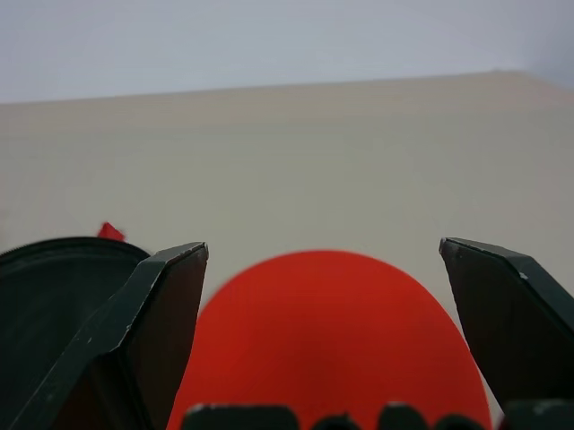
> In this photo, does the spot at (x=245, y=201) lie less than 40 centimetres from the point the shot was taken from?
yes
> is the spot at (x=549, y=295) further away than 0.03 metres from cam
yes
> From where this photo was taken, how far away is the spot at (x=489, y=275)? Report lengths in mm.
I'd say 78 millimetres.
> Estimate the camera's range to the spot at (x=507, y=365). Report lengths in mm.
It's about 71 millimetres away.
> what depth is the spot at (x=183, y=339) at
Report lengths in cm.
Looks like 8.1 centimetres.
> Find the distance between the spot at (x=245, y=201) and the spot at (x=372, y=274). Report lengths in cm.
Around 14.9 centimetres, point to point.
